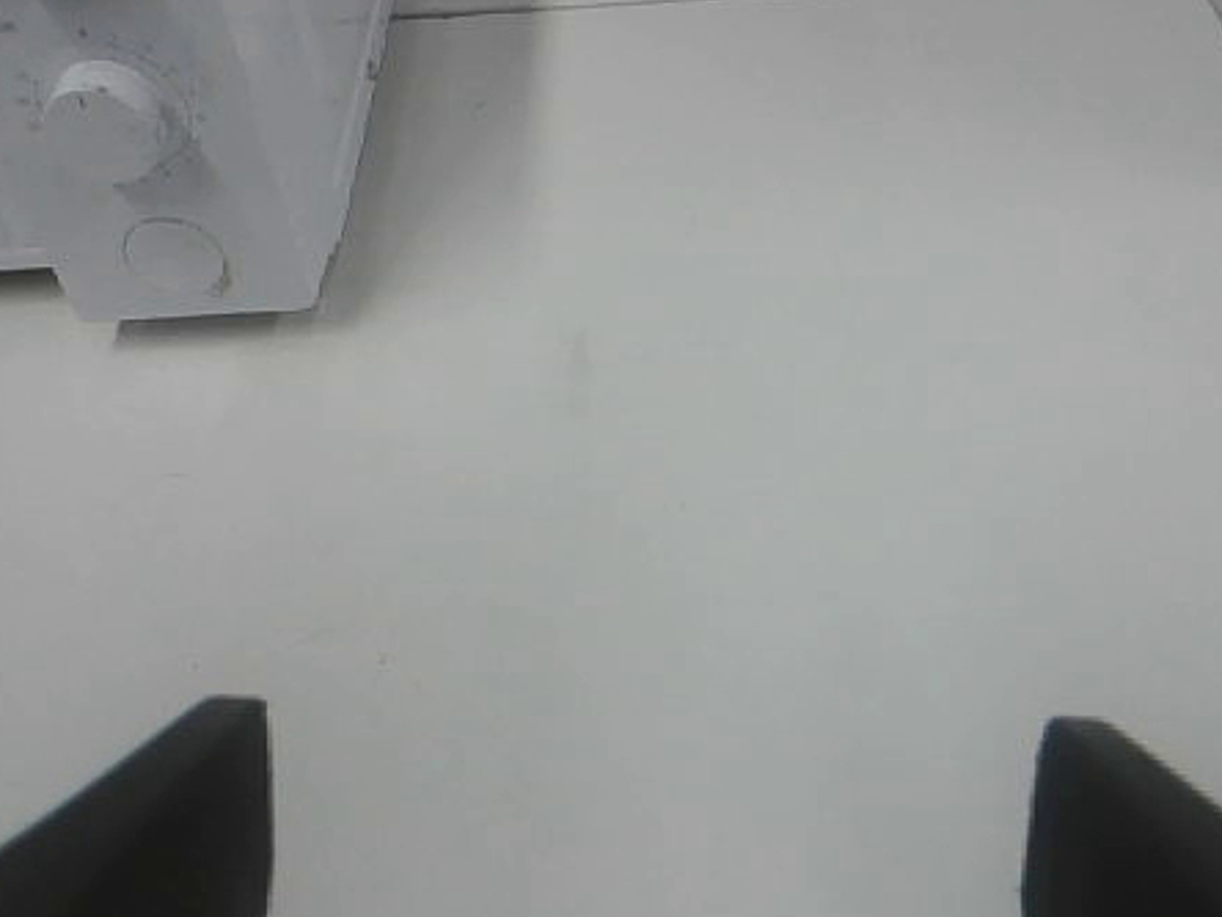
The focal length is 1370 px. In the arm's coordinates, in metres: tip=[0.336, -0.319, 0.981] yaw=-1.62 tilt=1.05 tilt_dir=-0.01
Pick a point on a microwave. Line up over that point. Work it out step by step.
Microwave: at (108, 53)
Where the gripper would land: below the picture
Gap right in the picture ≈ -0.183 m
Gap up in the picture ≈ 0.333 m
Picture right, in the arm's axes = (cos(yaw), sin(yaw)) = (cos(-1.62), sin(-1.62)) = (-0.049, -0.999)
Picture up, in the arm's axes = (-sin(yaw), cos(yaw)) = (0.999, -0.049)
Move = gap right × picture right + gap up × picture up = -0.183 × (-0.049, -0.999) + 0.333 × (0.999, -0.049) = (0.342, 0.167) m
Target = tip + move = (0.336, -0.319) + (0.342, 0.167) = (0.678, -0.152) m
Distance to move = √(0.342² + 0.167²) = 0.381 m
Lined up before the move (within 0.02 m)? 0.381 ≥ 0.02, so no
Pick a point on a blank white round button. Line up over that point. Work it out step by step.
Blank white round button: at (172, 254)
Where the gripper would land: below the picture
Gap right in the picture ≈ -0.187 m
Gap up in the picture ≈ 0.326 m
Picture right, in the arm's axes = (cos(yaw), sin(yaw)) = (cos(-1.62), sin(-1.62)) = (-0.049, -0.999)
Picture up, in the arm's axes = (-sin(yaw), cos(yaw)) = (0.999, -0.049)
Move = gap right × picture right + gap up × picture up = -0.187 × (-0.049, -0.999) + 0.326 × (0.999, -0.049) = (0.335, 0.171) m
Target = tip + move = (0.336, -0.319) + (0.335, 0.171) = (0.671, -0.148) m
Distance to move = √(0.335² + 0.171²) = 0.376 m
Lined up before the move (within 0.02 m)? 0.376 ≥ 0.02, so no
